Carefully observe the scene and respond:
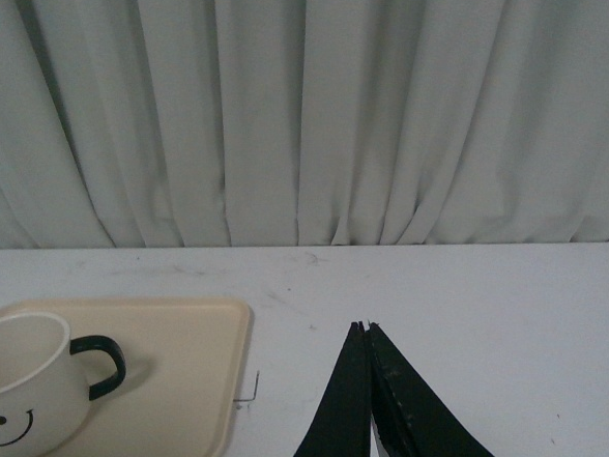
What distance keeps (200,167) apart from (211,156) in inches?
0.85

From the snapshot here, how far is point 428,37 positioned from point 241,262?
375 mm

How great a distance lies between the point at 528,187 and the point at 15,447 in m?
0.633

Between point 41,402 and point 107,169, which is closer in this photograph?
point 41,402

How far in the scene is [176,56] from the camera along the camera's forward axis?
1.488ft

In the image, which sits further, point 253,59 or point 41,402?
point 253,59

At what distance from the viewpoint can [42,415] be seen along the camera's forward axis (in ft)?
1.056

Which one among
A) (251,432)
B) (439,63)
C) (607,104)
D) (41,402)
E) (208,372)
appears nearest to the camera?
(41,402)

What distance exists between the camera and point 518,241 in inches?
25.05

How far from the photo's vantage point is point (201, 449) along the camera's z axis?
347mm

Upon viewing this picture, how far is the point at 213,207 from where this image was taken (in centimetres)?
58.2

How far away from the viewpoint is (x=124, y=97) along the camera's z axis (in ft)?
1.583

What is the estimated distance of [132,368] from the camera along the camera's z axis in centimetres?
42.6

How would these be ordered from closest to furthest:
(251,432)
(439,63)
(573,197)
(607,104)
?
(251,432) → (439,63) → (607,104) → (573,197)

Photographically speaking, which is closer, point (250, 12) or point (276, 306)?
point (250, 12)

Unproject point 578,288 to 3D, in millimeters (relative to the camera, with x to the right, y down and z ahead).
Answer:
(367, 80, 537)

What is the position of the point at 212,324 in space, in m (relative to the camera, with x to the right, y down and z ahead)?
(-0.107, 0.113, 0.484)

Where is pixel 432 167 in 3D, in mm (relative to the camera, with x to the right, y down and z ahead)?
(167, -80, 537)

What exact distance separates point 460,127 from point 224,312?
0.365 meters

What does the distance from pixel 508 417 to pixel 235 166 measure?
411 millimetres

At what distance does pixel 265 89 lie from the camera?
48.5 cm

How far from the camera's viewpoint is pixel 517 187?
56.4cm

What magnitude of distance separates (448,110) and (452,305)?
239mm
